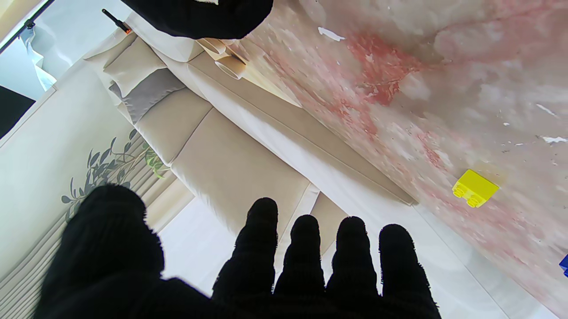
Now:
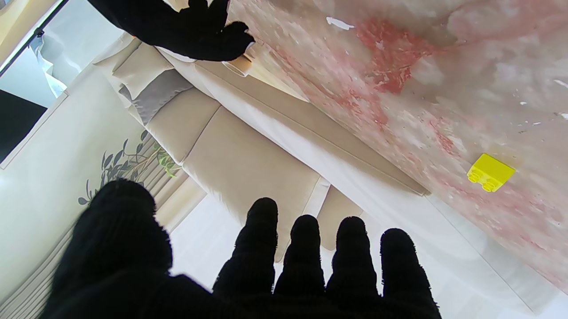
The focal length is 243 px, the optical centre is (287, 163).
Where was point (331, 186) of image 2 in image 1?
[320, 193]
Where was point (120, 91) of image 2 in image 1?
[110, 88]
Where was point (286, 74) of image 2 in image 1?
[279, 79]
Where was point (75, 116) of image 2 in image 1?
[63, 111]
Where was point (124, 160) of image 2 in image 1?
[111, 159]
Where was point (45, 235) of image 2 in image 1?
[25, 233]
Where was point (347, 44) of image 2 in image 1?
[338, 55]
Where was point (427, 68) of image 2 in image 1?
[414, 83]
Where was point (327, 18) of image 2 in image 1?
[319, 28]
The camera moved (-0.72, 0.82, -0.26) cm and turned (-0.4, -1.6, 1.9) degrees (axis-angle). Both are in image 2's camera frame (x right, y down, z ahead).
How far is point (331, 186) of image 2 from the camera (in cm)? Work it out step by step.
In image 1: (320, 193)
Lens distortion: small
With the camera's turn undone = (320, 193) rotated by (0.4, 1.6, -1.9) degrees = (328, 190)
Parallax in y = 190 - 186 = 4 px, too small to triangulate
Depth by eye ~ 56.7 cm
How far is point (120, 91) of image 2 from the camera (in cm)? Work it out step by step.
In image 1: (110, 88)
Lens distortion: small
With the camera's turn undone = (110, 88) rotated by (0.4, 1.6, -1.9) degrees = (117, 93)
Parallax in x = 117 - 120 = -3 px, too small to triangulate
Depth by eye ~ 84.0 cm
